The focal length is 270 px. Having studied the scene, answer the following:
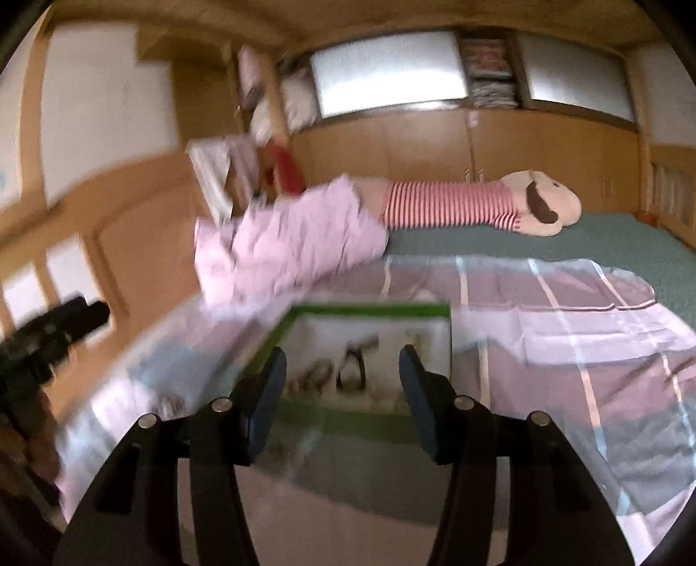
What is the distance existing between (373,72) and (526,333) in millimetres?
1277

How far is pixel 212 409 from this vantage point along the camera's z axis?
0.070 m

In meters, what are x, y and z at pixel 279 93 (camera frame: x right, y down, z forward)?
(-0.331, -0.929, 1.062)

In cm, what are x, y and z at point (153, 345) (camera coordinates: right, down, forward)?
(-49.5, 15.9, 54.9)

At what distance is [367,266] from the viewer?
2.454 feet

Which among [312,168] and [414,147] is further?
[312,168]

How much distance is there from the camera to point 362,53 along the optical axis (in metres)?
0.967

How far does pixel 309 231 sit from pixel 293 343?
357 millimetres

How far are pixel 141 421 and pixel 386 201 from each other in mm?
1023

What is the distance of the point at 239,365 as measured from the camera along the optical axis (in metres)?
0.455

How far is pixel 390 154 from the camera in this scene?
112.7cm

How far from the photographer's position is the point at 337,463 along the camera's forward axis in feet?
0.880

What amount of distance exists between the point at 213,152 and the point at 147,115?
149.1 centimetres

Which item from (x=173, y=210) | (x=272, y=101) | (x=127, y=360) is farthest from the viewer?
(x=272, y=101)

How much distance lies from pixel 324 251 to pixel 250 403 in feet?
2.093

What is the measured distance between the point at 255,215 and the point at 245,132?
0.916 metres

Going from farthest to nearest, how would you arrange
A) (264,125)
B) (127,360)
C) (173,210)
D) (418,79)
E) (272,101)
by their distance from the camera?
1. (264,125)
2. (272,101)
3. (418,79)
4. (173,210)
5. (127,360)

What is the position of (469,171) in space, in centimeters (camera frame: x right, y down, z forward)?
(54.4, -49.8, 105.4)

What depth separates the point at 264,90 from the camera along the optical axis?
1069 mm

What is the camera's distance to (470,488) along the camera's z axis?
0.044 m

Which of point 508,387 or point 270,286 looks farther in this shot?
point 270,286

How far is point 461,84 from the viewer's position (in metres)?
0.927

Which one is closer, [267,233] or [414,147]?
[267,233]
